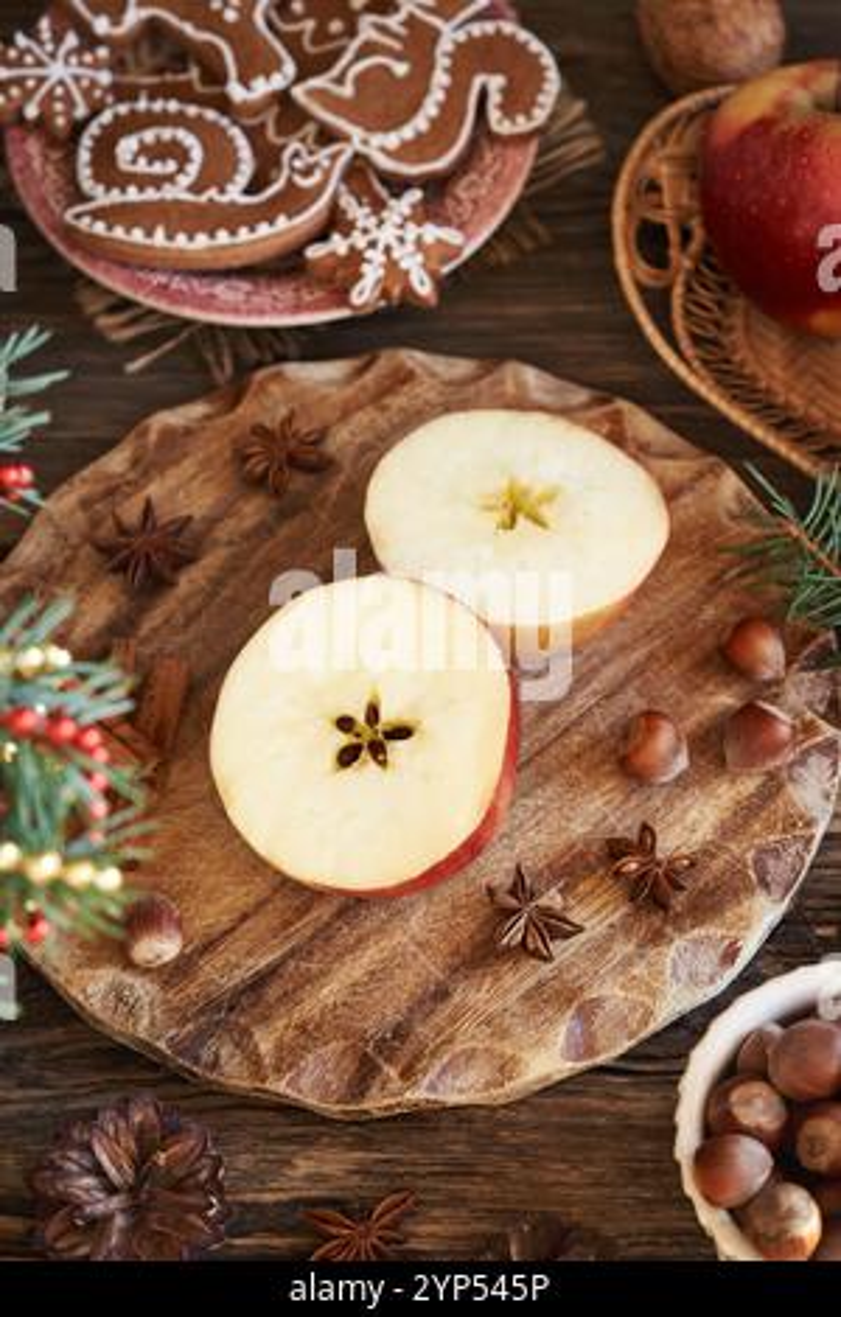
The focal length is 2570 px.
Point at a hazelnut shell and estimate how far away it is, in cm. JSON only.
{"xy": [733, 1169], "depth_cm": 57.5}
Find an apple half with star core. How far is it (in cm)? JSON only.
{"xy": [368, 738], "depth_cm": 62.3}
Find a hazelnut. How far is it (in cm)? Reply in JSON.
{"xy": [783, 1223], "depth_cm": 57.1}
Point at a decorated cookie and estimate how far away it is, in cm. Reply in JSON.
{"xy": [194, 189], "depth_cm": 71.6}
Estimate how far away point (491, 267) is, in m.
0.741
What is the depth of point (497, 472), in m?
0.658
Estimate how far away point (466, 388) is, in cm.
69.9
